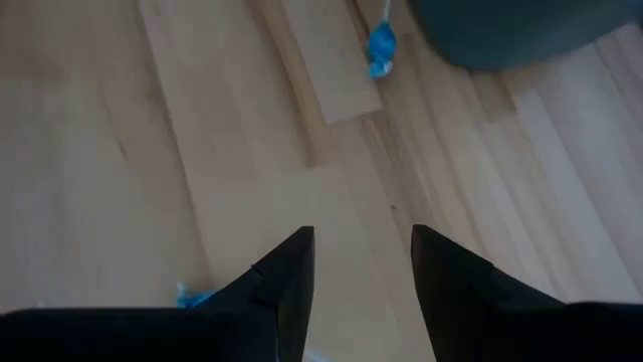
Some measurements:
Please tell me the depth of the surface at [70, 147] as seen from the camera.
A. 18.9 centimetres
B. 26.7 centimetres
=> A
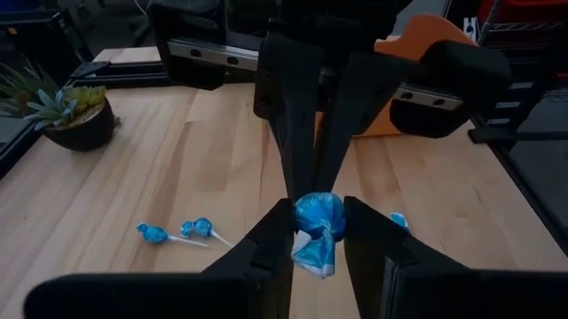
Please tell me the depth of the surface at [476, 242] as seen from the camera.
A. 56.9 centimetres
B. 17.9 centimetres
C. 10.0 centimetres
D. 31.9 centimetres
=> D
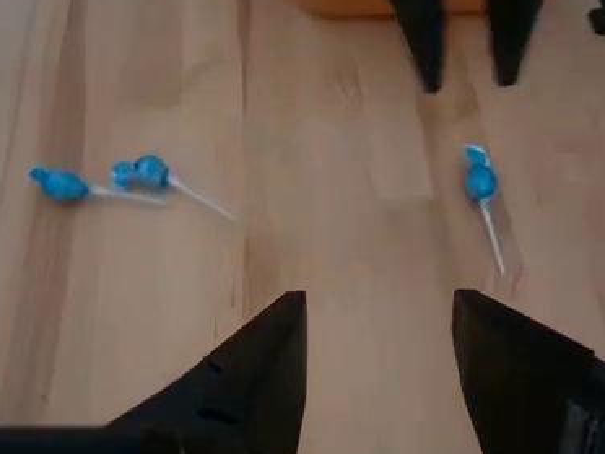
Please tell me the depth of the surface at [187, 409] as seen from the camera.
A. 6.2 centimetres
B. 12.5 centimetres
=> A
